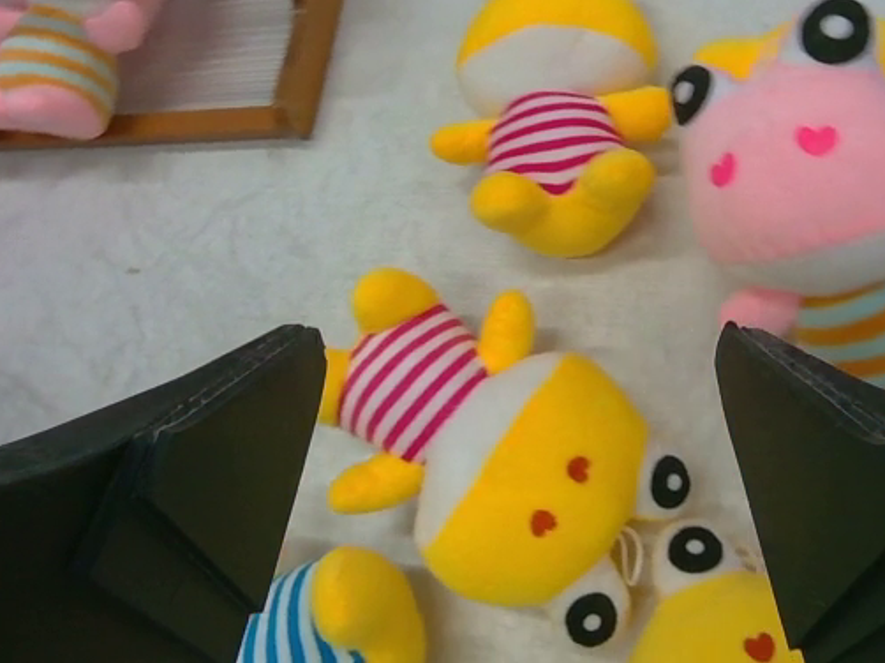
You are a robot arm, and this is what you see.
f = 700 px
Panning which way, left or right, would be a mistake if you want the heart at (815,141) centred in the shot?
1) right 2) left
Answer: 2)
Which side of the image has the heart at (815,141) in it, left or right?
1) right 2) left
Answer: 1)
